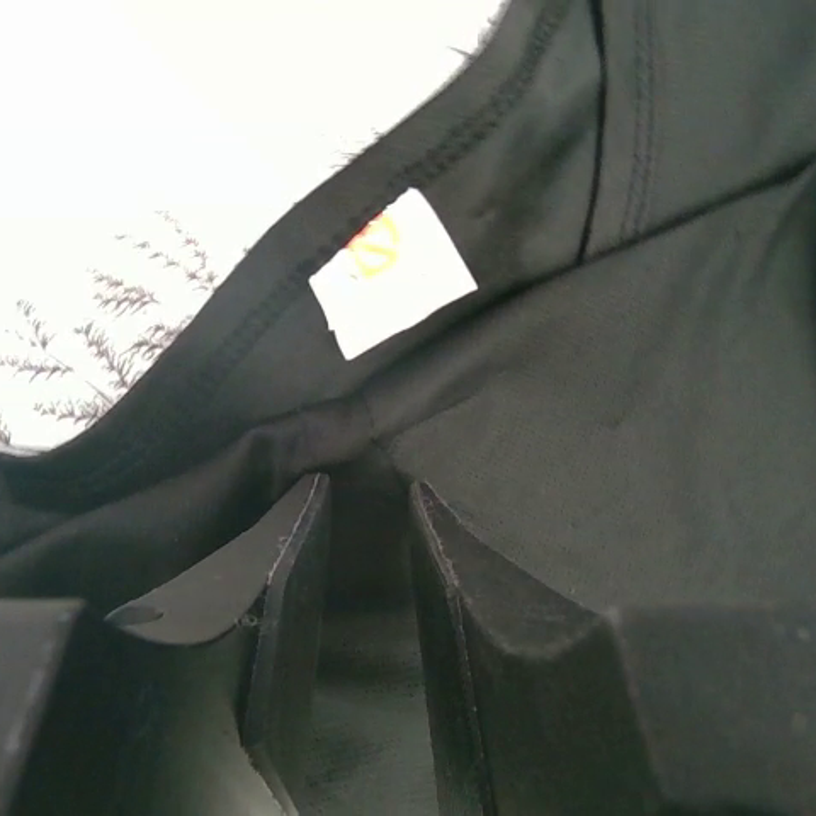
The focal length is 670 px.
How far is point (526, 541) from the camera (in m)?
0.17
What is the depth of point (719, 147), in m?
0.17
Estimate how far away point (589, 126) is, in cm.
16.2
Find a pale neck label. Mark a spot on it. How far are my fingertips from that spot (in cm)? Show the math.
Where the fingertips would meet: pixel (362, 495), depth ≈ 14.9 cm
Pale neck label: pixel (403, 271), depth ≈ 15.1 cm
Forward = object depth − fingertip depth = 15.1 − 14.9 = 0.2 cm
Right of the fingertips ≈ 0.9 cm
Down from the fingertips ≈ -5.0 cm
Total distance = √(forward² + right² + down²) = √(0.2² + 0.9² + (-5.0)²) = 5.1 cm
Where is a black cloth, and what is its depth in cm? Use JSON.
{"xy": [667, 407], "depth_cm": 17.5}
